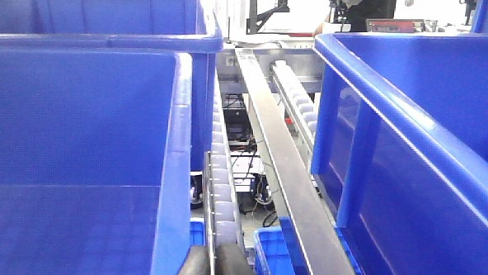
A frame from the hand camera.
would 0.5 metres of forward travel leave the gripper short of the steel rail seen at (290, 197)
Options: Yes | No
No
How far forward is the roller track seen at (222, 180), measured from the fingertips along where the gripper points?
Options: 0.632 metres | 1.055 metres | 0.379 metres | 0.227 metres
0.379 metres
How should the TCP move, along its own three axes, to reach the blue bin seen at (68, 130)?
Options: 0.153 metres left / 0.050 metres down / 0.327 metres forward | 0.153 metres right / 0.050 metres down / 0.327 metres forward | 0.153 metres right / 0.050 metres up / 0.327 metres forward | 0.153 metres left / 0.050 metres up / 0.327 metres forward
0.153 metres left / 0.050 metres down / 0.327 metres forward
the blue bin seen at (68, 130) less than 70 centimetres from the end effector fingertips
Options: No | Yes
Yes
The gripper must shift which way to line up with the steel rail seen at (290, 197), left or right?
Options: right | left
right
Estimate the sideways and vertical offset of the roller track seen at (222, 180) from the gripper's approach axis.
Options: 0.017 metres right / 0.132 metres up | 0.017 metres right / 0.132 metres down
0.017 metres right / 0.132 metres down
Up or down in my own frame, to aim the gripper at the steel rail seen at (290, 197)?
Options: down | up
down
